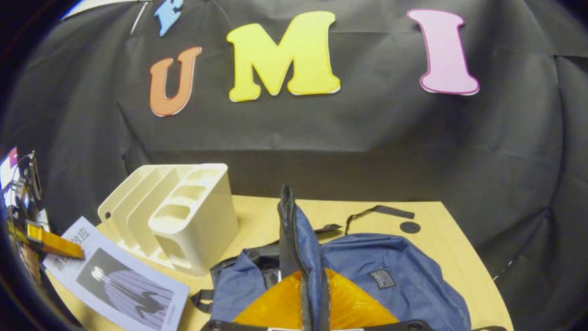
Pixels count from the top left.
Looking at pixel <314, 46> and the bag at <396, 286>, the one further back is pixel <314, 46>.
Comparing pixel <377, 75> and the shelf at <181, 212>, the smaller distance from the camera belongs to the shelf at <181, 212>.
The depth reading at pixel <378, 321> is 66 mm.
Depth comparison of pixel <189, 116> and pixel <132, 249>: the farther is pixel <189, 116>.
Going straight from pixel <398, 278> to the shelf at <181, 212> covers 444 mm.
